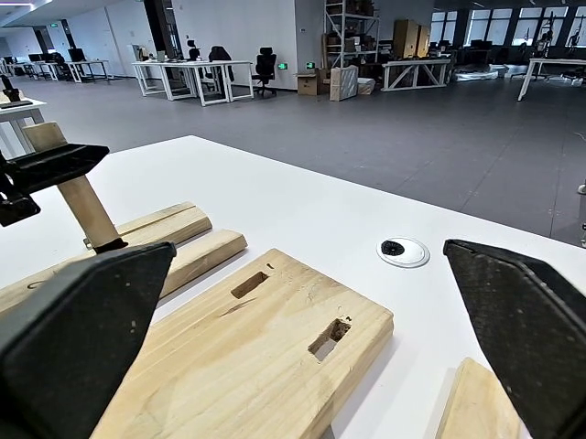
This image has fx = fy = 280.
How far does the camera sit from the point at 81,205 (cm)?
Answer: The depth is 24.8cm.
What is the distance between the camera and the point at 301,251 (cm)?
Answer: Estimated at 33.1cm.
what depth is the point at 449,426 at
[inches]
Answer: Roughly 5.9in.
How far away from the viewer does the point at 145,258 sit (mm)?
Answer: 82mm or so.
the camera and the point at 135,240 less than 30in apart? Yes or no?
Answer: Yes.
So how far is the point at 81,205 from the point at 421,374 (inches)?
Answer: Around 12.3in, point to point.
